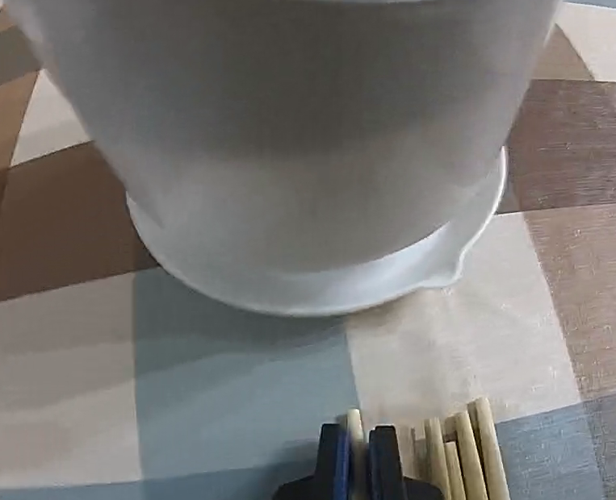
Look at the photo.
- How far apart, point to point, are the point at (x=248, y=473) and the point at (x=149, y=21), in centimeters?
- 10.9 cm
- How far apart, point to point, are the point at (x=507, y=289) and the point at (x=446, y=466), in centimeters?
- 5.6 cm
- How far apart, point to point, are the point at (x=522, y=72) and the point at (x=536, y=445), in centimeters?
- 9.6 cm
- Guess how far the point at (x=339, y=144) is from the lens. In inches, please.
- 2.8 in
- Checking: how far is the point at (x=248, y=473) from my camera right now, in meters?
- 0.120 m
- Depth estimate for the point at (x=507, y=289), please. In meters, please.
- 0.139 m
